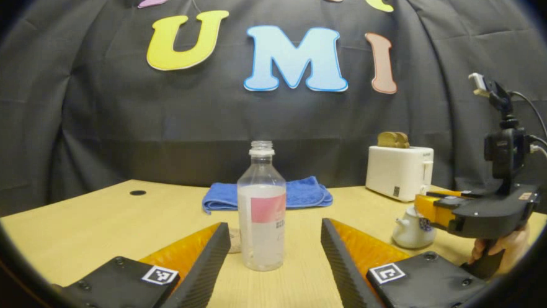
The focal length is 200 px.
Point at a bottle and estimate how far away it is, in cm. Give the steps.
Pixel: (260, 184)
Opposite edges: (237, 205), (285, 205)
Size in pixels = 285 - 237 = 48 px
Physical size ≈ 5.9 cm
Distance from the camera = focal length × physical size / size in pixels = 200 × 5.9 / 48 = 24.6 cm
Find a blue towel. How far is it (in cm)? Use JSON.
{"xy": [307, 194], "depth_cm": 53.3}
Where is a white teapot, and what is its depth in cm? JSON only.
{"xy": [415, 232], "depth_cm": 22.7}
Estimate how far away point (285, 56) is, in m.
0.674
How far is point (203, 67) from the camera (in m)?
0.658
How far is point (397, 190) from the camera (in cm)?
47.8
